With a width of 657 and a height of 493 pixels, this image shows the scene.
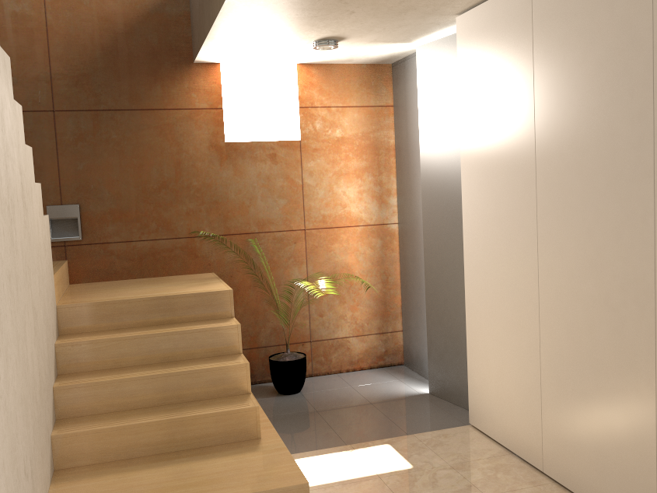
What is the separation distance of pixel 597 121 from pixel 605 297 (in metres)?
0.75

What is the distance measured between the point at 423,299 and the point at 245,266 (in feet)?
4.66

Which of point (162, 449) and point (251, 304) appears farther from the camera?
point (251, 304)

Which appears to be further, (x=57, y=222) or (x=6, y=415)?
(x=57, y=222)

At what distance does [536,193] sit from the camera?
134 inches

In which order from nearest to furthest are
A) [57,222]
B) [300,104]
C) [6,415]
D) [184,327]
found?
1. [6,415]
2. [184,327]
3. [57,222]
4. [300,104]

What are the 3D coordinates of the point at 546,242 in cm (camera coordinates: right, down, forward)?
(106, -2, 334)

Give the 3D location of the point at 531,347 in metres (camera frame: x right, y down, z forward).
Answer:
(1.05, 0.52, 3.54)

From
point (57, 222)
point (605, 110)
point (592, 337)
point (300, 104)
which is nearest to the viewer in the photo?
point (605, 110)

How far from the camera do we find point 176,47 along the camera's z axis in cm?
518

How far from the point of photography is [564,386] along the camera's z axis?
3282 mm

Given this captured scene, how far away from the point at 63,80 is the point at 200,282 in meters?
1.77

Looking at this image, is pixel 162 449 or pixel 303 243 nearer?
pixel 162 449

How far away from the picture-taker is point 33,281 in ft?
10.7

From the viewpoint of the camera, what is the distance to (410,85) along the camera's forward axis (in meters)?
5.32

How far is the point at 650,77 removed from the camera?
2602 mm

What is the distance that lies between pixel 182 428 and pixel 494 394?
1754mm

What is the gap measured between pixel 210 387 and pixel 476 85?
7.47ft

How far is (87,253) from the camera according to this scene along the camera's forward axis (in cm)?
511

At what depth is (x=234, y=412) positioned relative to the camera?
12.2ft

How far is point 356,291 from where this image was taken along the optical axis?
5.71m

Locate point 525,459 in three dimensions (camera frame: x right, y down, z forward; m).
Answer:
(1.05, 1.14, 3.68)

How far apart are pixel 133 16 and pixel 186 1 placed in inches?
16.2
